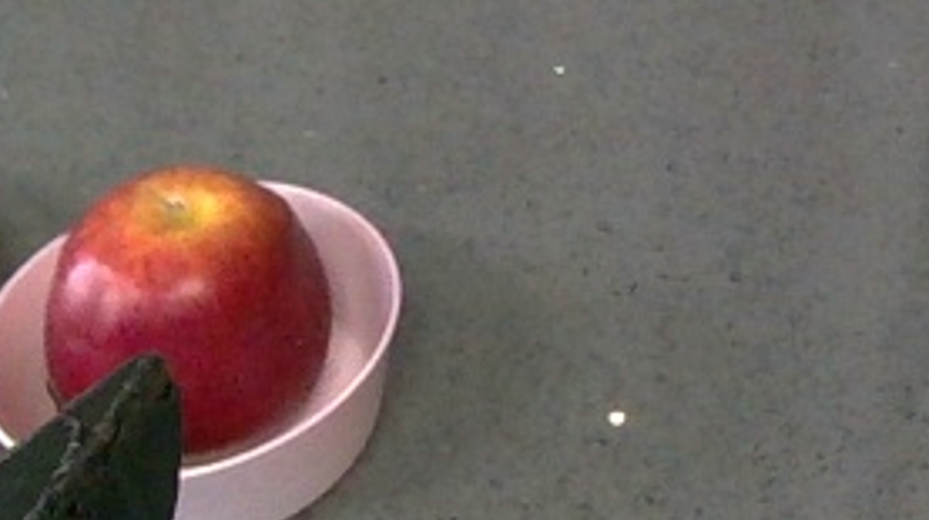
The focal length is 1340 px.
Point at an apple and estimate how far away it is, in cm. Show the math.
Location: (192, 263)
Opposite edges: (57, 263), (324, 352)
Size in the image = √((324 - 57)² + (352 - 263)²) = 281 px
Physical size ≈ 7.8 cm
Distance = focal length · physical size / size in the image = 1340 · 7.8 / 281 = 37.2 cm
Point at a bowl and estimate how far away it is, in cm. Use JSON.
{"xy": [253, 488], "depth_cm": 36.0}
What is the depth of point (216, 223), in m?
0.367
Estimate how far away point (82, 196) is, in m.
0.505
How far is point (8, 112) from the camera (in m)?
0.554
